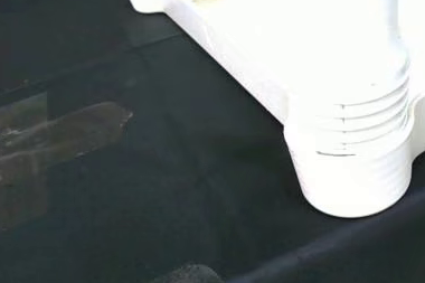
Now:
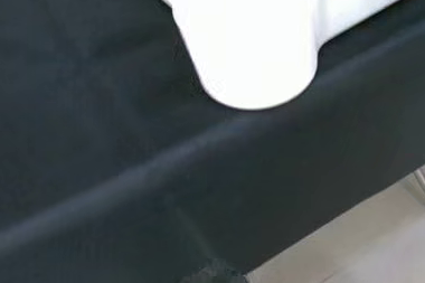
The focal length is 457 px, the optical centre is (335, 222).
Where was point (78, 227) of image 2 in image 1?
out of view
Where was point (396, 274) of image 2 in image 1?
out of view
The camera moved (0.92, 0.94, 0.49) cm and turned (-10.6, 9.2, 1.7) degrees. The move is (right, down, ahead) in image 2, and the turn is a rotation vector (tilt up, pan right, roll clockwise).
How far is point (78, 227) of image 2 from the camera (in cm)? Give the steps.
Match in image 1: out of view, so can't triangulate
Depth ~ 19.2 cm
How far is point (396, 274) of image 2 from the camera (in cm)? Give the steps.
Match in image 1: out of view, so can't triangulate
Depth ~ 99.2 cm
